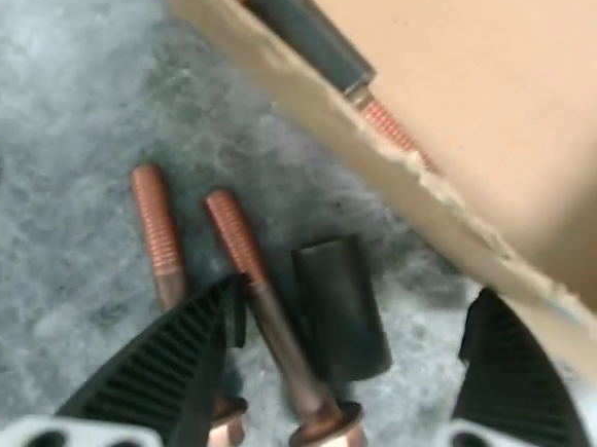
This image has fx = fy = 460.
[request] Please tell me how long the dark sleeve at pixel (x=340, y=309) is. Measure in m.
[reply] Roughly 0.036 m
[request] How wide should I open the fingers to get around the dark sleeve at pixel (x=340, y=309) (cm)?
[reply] Roughly 2.0 cm
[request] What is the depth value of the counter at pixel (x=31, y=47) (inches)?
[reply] Roughly 5.3 in
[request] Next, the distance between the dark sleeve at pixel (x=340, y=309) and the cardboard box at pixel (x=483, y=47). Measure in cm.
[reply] Roughly 8.6 cm
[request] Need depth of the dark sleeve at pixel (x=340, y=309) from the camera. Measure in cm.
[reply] Roughly 11.8 cm
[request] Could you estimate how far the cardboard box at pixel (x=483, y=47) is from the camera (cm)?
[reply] Roughly 13.6 cm
